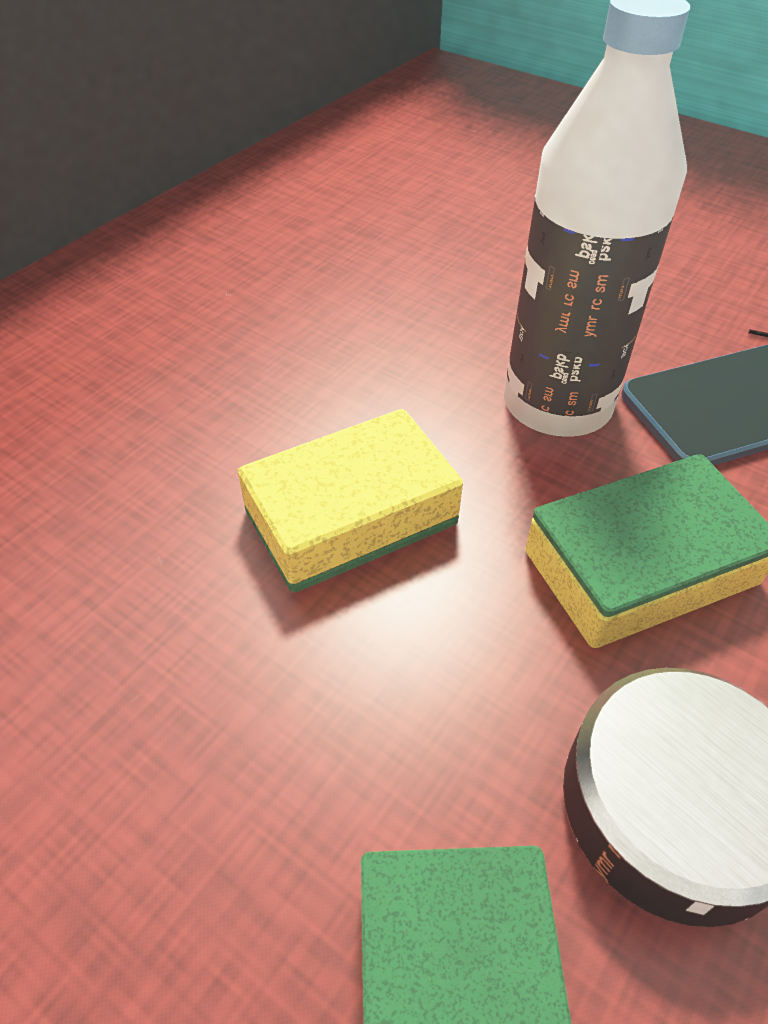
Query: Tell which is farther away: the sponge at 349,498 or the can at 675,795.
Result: The sponge.
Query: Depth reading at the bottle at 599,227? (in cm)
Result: Approx. 33.9 cm.
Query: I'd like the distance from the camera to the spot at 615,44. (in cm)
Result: Approx. 30.4 cm.
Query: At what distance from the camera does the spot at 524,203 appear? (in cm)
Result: Approx. 59.8 cm.
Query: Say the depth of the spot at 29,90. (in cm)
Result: Approx. 48.5 cm.
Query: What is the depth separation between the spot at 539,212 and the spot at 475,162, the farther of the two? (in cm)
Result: Approx. 28.4 cm.
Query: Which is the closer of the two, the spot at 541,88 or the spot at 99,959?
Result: The spot at 99,959.
